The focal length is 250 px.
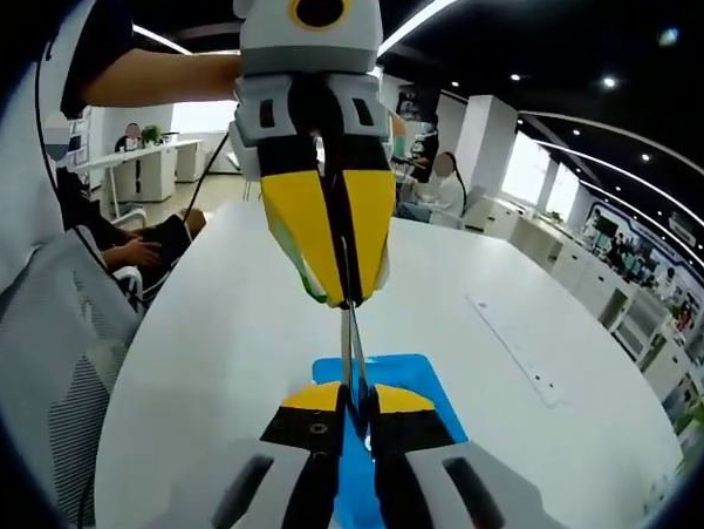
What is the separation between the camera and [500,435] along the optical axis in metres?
0.206

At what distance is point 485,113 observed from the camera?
3133mm

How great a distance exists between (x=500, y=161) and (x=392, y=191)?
4.707 m

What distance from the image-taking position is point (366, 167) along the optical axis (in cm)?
9.3

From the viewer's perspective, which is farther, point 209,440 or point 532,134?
point 532,134

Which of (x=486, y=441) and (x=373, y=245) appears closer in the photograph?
(x=373, y=245)

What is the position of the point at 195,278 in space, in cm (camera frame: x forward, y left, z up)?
(35.2, 26.0, -2.1)

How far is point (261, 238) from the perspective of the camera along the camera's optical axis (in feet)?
1.709

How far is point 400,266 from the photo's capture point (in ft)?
1.756

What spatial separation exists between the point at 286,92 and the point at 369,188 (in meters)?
0.073

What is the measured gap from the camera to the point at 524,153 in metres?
3.875

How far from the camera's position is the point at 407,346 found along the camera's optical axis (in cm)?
32.9

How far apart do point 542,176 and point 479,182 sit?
227.0cm

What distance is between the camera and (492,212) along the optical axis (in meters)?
3.373

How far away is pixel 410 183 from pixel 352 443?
8.130 feet

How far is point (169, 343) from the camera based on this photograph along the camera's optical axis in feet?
0.768

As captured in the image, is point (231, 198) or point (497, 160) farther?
point (497, 160)

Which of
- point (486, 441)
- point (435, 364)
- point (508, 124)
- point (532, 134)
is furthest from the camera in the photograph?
point (532, 134)

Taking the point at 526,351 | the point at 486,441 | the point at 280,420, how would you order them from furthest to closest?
the point at 526,351 → the point at 486,441 → the point at 280,420

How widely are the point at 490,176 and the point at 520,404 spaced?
442.8 cm

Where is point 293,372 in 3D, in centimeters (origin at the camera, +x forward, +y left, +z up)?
(25.6, 6.7, -12.1)

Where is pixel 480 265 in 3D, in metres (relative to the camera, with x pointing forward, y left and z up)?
(0.659, -0.377, -0.001)

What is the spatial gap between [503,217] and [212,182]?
4.491 metres
